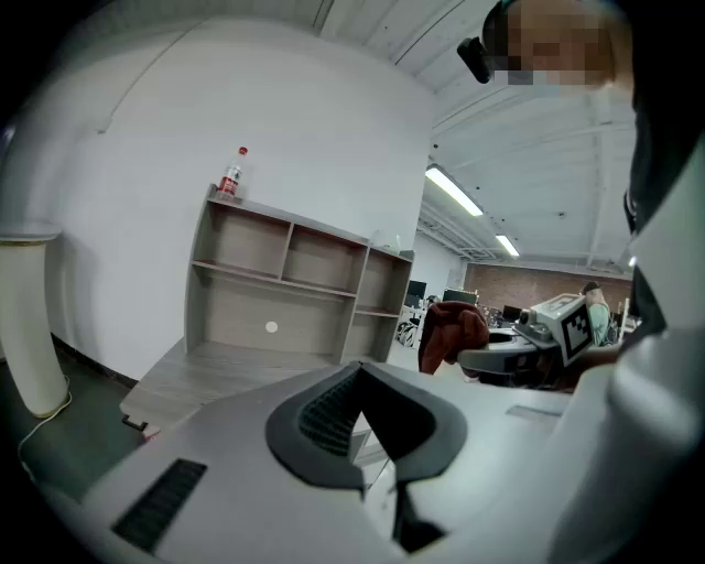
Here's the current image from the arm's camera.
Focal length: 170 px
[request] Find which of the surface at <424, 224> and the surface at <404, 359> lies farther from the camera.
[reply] The surface at <424, 224>.
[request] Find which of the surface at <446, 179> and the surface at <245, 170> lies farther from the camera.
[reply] The surface at <446, 179>.
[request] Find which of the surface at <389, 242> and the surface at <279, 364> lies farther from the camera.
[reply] The surface at <389, 242>.
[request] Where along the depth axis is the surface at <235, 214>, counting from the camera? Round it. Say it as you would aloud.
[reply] Fifty-six centimetres.
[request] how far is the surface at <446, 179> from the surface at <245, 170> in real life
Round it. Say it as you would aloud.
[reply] One hundred ninety-two centimetres.
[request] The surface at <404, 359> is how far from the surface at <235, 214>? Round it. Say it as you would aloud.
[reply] Two hundred fifty-one centimetres.
